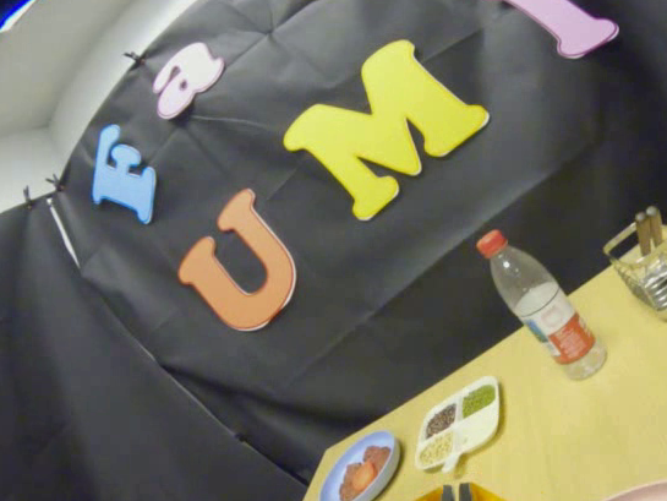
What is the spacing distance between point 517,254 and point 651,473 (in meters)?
0.299

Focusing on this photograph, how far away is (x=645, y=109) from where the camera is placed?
58.3 centimetres

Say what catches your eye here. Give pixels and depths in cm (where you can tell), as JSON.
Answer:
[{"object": "white divided dish", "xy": [459, 419], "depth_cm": 51.8}, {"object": "wire basket", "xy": [659, 271]}, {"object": "small blue plate", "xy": [361, 472], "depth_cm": 56.2}, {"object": "clear plastic bottle", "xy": [550, 314]}, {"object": "black cloth wall", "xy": [536, 173], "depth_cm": 69.5}]

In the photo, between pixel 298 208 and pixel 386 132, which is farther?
pixel 298 208

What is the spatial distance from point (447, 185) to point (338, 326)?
0.421 metres

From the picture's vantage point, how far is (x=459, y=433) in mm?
484

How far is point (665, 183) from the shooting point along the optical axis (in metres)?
0.599

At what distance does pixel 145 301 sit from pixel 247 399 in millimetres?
422

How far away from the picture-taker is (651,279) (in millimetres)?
357

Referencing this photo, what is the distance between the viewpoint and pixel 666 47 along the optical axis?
516 mm

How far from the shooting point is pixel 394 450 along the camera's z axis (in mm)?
566

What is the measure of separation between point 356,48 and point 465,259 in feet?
1.957

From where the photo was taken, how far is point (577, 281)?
27.64 inches

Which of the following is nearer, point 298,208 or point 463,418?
point 463,418

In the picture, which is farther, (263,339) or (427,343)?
(263,339)

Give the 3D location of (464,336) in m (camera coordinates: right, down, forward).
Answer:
(0.278, 0.211, 0.796)

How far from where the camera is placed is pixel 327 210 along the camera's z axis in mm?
854

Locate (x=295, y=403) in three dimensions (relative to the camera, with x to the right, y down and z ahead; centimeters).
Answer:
(-11.8, 42.7, 93.1)
